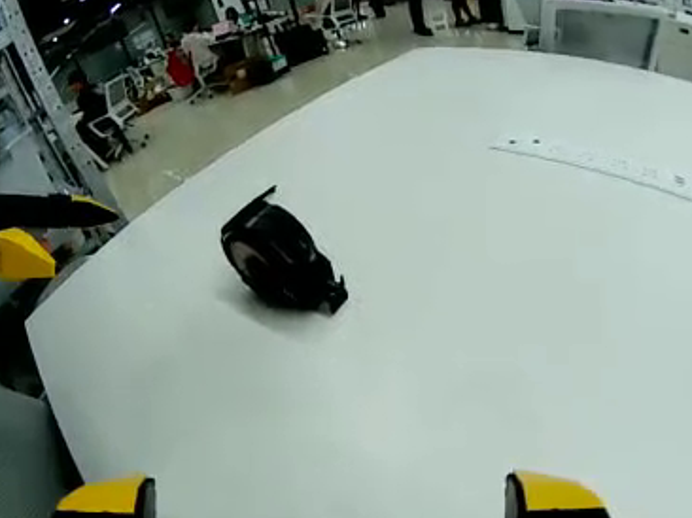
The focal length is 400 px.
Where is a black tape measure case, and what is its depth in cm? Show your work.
Pixel: (275, 254)
Edges: (241, 211), (315, 309)
Size in the image = sqrt((315 - 241)**2 + (309 - 211)**2) = 123 px
Actual size ~ 10.4 cm
Distance from the camera = focal length * actual size / size in the image = 400 * 10.4 / 123 = 33.8 cm
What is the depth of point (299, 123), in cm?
71.1
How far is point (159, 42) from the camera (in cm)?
479.9
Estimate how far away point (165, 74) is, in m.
4.76
